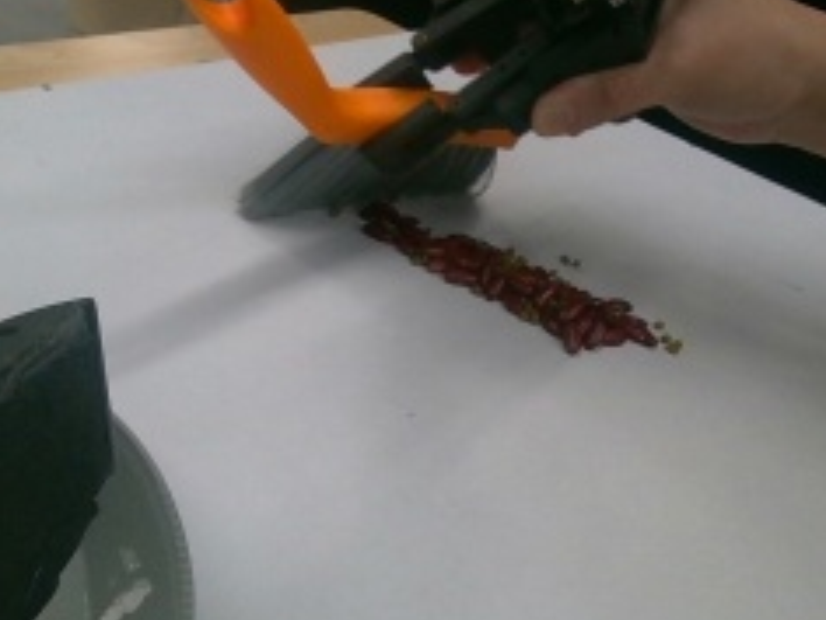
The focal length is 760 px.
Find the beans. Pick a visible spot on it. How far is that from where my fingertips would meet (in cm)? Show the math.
Where the fingertips would meet: at (471, 355), depth ~ 11.2 cm
Beans: at (519, 288), depth ~ 35.9 cm
Forward = object depth - fingertip depth = 35.9 - 11.2 = 24.7 cm
Right of the fingertips ~ 4.6 cm
Down from the fingertips ~ -1.6 cm
Distance = sqrt(forward**2 + right**2 + down**2) = sqrt(24.7**2 + 4.6**2 + (-1.6)**2) = 25.2 cm
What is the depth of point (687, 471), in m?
0.286
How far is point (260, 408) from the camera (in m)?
0.258
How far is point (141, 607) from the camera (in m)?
0.177
